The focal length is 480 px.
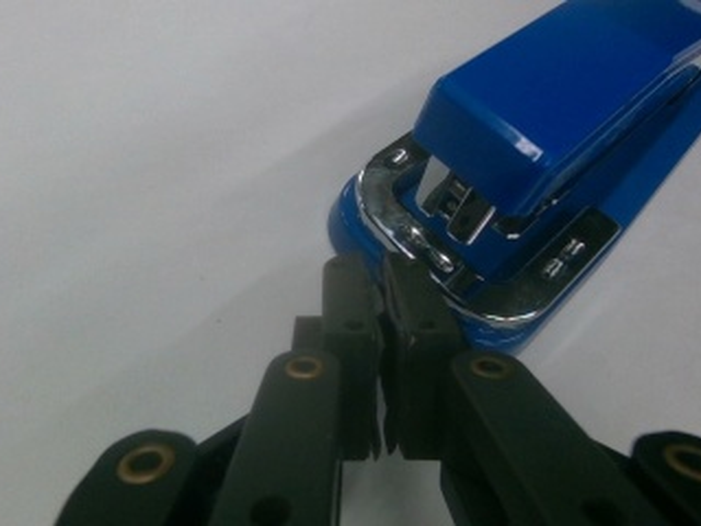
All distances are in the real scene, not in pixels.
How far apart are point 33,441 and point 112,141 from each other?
0.08 meters

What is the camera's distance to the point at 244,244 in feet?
0.40

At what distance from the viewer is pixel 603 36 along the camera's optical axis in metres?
0.09

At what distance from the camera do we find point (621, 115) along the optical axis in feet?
0.27

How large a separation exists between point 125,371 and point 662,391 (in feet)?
0.41

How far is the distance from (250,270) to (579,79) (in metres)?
0.08

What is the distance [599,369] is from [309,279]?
0.07 metres

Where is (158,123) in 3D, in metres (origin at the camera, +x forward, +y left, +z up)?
(0.137, 0.057, 0.041)

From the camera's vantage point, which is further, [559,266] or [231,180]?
[231,180]

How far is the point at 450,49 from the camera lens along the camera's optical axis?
0.552 feet

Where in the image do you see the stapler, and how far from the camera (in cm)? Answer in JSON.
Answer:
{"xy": [561, 141], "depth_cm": 7.6}

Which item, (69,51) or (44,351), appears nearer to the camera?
(44,351)

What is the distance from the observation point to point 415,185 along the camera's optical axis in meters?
0.12

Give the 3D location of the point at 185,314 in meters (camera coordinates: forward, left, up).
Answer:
(0.111, 0.039, -0.012)

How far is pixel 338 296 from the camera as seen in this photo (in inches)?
3.27

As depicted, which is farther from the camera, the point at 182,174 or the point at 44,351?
the point at 182,174

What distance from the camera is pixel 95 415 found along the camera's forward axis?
0.10 m

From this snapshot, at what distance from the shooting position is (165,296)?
0.11 meters
